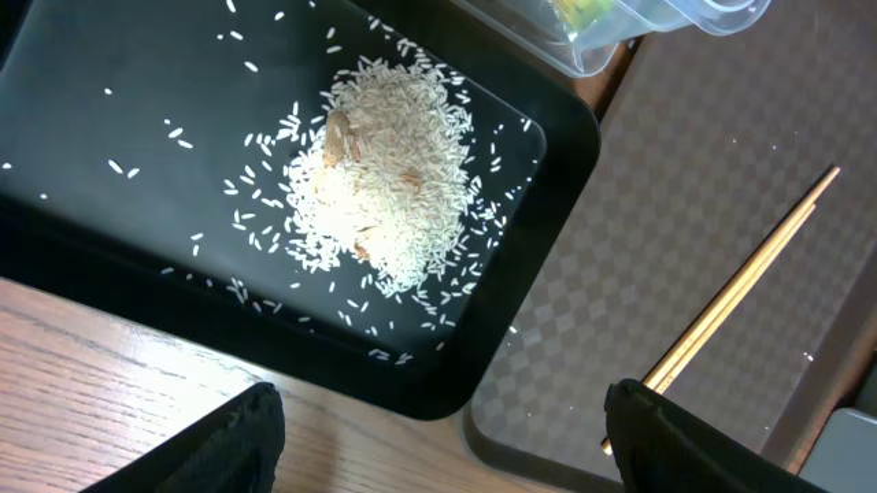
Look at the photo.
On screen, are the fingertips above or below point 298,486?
Above.
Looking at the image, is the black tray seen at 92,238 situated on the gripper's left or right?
Left.
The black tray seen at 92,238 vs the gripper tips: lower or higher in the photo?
Higher.
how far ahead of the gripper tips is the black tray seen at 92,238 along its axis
5 inches.
